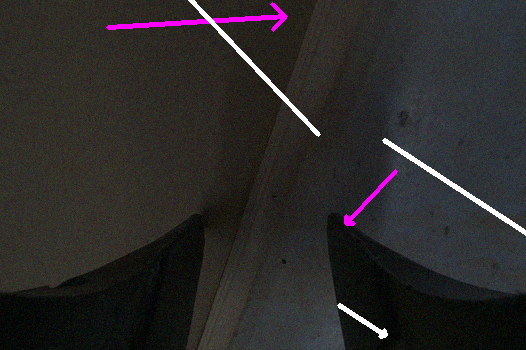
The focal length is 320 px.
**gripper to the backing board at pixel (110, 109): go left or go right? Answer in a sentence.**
To line up with the backing board at pixel (110, 109), the gripper must shift left.

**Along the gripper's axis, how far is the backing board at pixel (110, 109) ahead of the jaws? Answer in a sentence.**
Projected onto the approach axis, the distance from the fingertips to the backing board at pixel (110, 109) comes to 4.1 cm.

